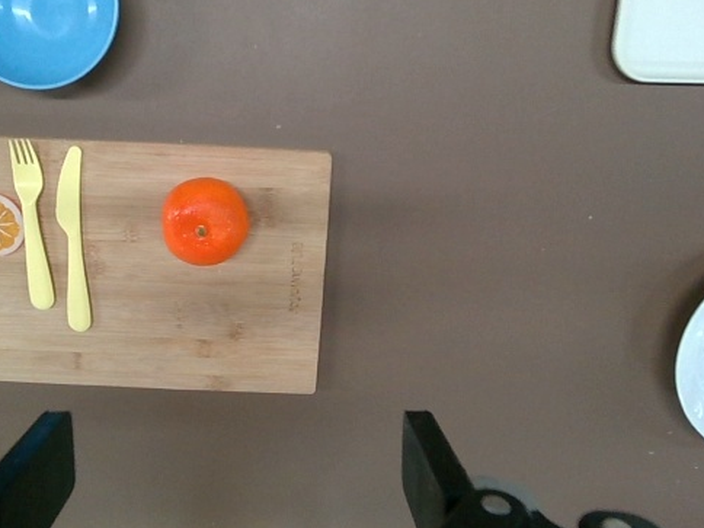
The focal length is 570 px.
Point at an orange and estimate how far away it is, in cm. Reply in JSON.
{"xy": [204, 216], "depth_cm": 46.1}
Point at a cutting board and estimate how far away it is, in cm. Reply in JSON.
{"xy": [233, 325], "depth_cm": 54.0}
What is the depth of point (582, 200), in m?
0.530
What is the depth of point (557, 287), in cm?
54.8
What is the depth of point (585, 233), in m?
0.537
